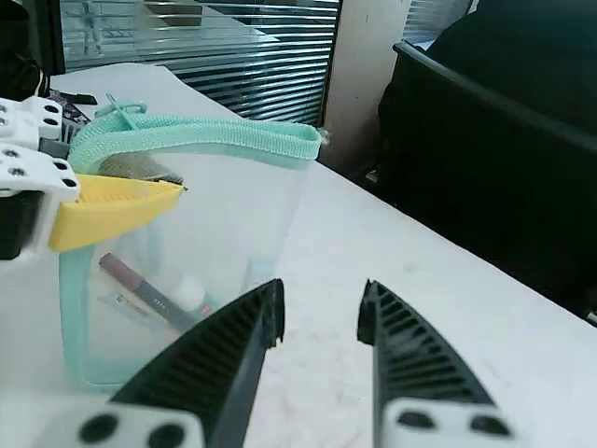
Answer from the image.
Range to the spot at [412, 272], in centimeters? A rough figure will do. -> 50cm.
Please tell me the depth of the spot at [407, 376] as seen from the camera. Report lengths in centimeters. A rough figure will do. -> 9cm.
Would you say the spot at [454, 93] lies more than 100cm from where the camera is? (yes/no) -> No.
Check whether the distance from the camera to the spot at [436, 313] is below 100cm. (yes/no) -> Yes.
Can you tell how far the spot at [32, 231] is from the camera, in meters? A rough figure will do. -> 0.18m.
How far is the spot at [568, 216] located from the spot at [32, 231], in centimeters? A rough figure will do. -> 66cm.
